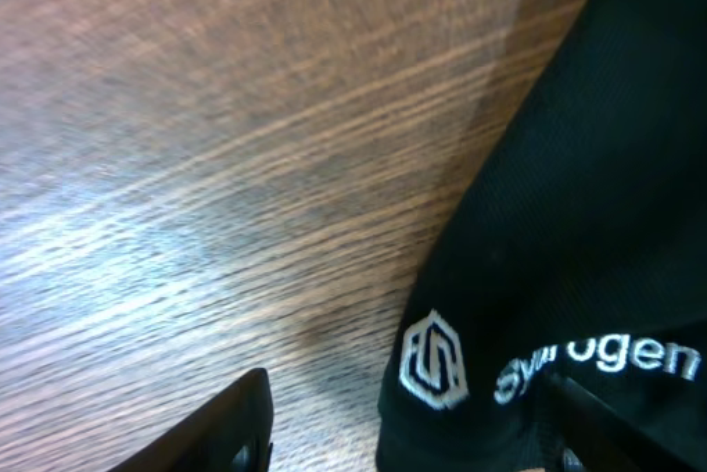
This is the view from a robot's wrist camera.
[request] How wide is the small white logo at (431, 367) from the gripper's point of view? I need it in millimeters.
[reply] 12 millimeters
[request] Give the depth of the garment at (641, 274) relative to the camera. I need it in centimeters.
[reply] 9.3 centimeters
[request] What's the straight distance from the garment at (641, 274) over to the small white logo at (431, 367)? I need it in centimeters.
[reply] 4.7 centimeters
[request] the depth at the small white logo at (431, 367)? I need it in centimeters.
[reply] 8.9 centimeters
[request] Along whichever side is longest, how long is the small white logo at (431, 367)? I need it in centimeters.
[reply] 1.8 centimeters
